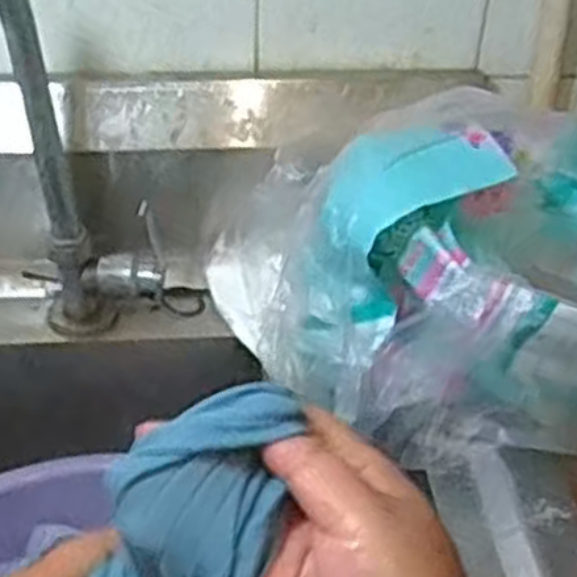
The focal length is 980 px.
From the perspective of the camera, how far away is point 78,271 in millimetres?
631

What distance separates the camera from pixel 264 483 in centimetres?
35.7

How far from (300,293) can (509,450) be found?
15.1cm

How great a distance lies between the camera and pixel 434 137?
1.795ft

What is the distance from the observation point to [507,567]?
492 mm

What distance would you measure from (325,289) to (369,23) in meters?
0.213

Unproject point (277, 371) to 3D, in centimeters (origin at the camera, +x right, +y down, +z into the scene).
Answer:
(-0.7, 5.3, 61.4)

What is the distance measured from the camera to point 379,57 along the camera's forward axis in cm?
68.8

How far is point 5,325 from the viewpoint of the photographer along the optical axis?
0.656 meters

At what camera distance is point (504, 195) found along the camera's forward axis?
0.618 meters

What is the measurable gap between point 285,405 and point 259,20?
380 millimetres

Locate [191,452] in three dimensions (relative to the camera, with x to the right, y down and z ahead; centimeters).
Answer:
(-3.6, 6.1, 35.4)

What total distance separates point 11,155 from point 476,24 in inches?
12.77

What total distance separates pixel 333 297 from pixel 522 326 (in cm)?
10.8

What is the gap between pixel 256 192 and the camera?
0.639 metres

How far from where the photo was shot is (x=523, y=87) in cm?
71.2

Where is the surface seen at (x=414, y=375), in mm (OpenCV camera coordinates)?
(68, 48, 533)
